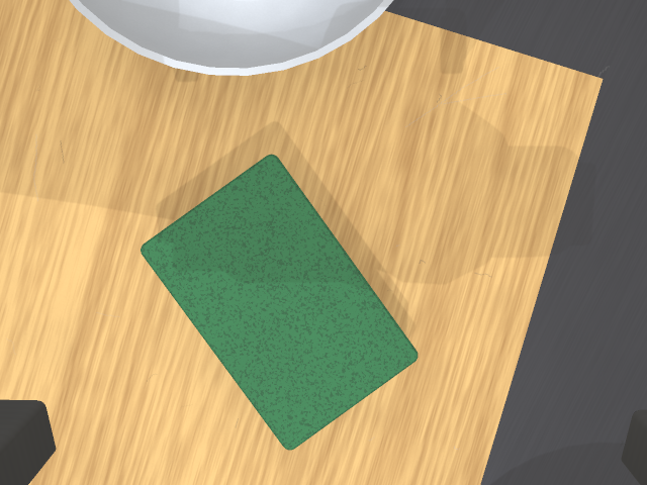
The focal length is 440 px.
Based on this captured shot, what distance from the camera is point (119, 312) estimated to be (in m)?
0.216

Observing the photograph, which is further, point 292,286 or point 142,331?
point 142,331

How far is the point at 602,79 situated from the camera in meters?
0.220

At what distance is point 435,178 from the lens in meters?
0.219

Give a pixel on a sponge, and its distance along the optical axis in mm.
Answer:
[279,302], 192 mm

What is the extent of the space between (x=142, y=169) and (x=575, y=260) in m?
0.221

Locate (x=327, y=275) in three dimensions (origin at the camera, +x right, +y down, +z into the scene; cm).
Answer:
(0.2, 1.4, 19.3)

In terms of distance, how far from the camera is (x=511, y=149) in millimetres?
219

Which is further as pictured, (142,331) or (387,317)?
(142,331)

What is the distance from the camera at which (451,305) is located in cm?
22.0

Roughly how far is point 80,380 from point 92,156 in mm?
110

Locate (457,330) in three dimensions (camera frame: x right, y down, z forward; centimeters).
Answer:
(6.7, 4.4, 22.1)

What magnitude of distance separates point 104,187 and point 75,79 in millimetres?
54

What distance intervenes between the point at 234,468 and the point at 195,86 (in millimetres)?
190

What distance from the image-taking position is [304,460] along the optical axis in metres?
0.220

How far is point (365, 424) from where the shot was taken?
0.723 feet

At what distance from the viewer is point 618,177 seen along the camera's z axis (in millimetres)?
222

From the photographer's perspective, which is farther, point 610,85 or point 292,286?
point 610,85
